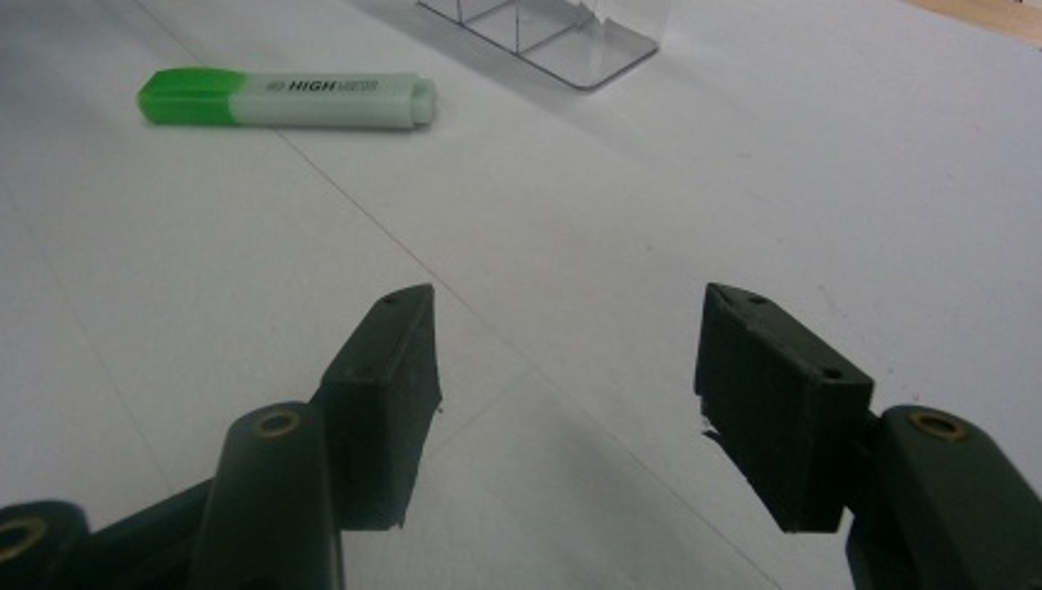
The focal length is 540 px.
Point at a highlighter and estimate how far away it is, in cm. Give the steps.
Pixel: (190, 94)
Edges: (138, 95), (433, 101)
Span in pixels = sqrt((433 - 138)^2 + (101 - 95)^2) = 295 px
Actual span: about 12.2 cm
Depth = focal length * actual span / span in pixels = 540 * 12.2 / 295 = 22.3 cm
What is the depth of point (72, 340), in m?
0.16
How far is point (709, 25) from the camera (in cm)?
27.0
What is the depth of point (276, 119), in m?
0.22
